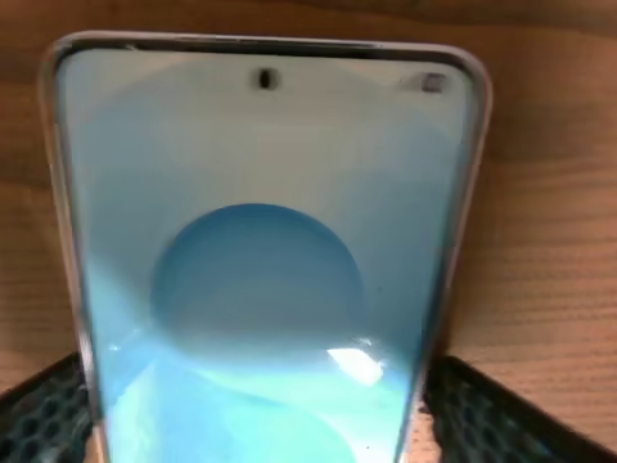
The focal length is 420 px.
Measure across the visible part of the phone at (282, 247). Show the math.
Physical span ≈ 7.9 cm
Edges: (63, 247), (456, 247)
Span in the image = 456 − 63 = 393 px
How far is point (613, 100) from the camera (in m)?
0.07
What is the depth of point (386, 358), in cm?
8.8
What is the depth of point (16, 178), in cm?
7.9
